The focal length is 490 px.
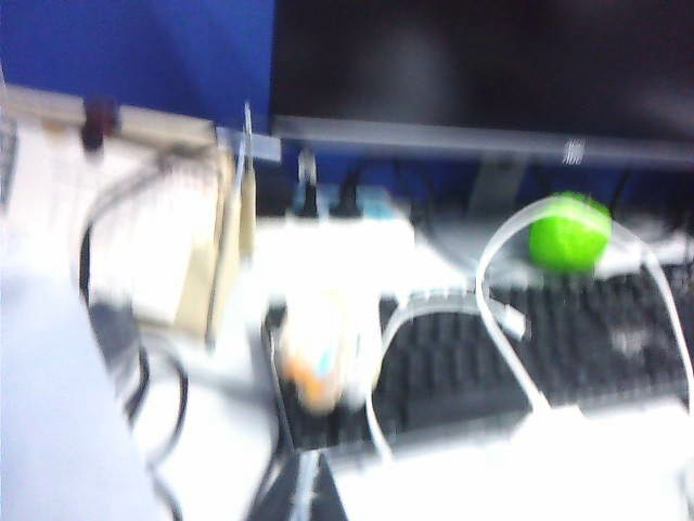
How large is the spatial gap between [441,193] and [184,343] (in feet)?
1.352

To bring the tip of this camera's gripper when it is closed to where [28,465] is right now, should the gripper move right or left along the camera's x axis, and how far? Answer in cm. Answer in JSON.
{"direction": "left", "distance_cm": 14.3}

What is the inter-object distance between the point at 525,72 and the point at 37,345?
0.431 metres

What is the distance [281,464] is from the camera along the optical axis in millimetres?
310

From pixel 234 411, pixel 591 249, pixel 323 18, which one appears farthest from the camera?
pixel 591 249

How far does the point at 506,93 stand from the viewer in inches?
17.75

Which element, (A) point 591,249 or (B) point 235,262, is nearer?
(B) point 235,262

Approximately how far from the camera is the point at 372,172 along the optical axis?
0.628m

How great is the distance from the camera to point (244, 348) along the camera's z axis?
1.296 ft

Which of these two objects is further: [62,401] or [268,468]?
[268,468]

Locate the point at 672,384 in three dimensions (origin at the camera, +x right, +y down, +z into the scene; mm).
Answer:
(259, 100, 404)

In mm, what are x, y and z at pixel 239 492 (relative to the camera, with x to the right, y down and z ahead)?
(-70, 137, 294)

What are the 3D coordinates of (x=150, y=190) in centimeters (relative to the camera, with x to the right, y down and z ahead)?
(-15.2, -5.3, 36.5)

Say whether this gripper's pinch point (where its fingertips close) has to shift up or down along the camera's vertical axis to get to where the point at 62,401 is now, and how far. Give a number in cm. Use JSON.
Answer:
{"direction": "down", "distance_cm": 3.3}

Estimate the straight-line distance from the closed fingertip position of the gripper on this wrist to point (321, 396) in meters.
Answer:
0.196

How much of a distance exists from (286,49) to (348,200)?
0.175m

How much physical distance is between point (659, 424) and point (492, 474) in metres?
0.163

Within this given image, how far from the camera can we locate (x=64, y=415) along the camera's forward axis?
0.810 ft

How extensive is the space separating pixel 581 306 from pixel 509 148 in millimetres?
165

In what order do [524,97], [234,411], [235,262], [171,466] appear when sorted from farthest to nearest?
[524,97]
[235,262]
[234,411]
[171,466]

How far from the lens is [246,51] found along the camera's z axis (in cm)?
51.7

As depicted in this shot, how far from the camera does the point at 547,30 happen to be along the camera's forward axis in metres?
0.428

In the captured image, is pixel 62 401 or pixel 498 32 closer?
pixel 62 401

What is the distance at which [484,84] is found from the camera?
440 mm

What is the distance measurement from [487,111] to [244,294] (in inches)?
11.06

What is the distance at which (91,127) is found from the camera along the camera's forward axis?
0.352m

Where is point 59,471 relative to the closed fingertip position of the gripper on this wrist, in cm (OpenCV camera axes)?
(-12.9, 5.9, 13.4)
